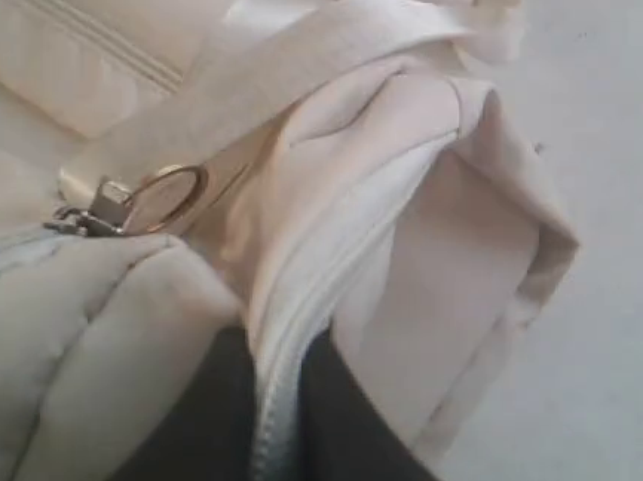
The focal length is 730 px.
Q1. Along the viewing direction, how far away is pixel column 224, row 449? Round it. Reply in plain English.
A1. The range from the camera to pixel column 224, row 449 is 3 inches.

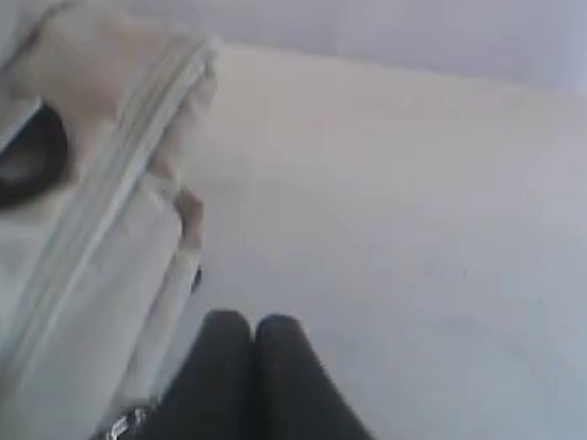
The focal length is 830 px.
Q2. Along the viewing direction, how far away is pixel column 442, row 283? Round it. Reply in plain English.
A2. The range from the camera to pixel column 442, row 283 is 18 inches.

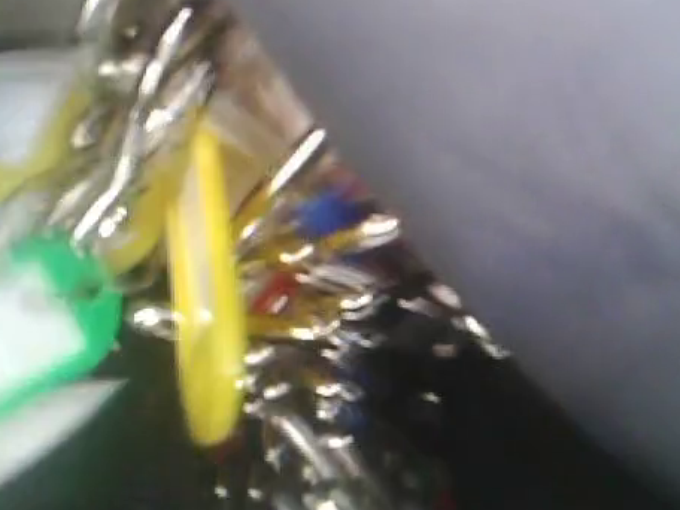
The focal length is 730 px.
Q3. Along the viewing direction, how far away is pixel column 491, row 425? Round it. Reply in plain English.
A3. The range from the camera to pixel column 491, row 425 is 4 inches.

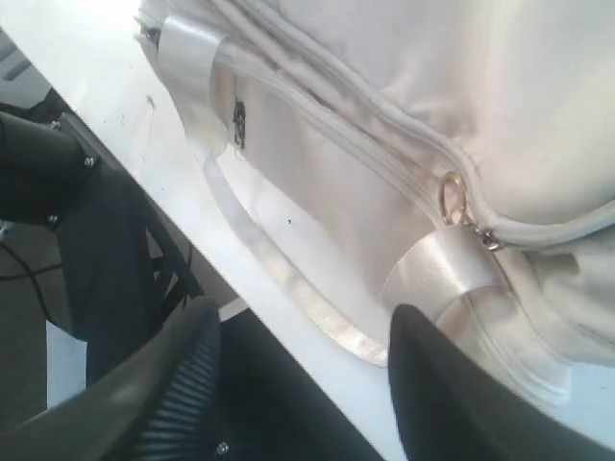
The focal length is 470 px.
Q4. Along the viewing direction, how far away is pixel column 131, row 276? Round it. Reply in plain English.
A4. The range from the camera to pixel column 131, row 276 is 20 inches.

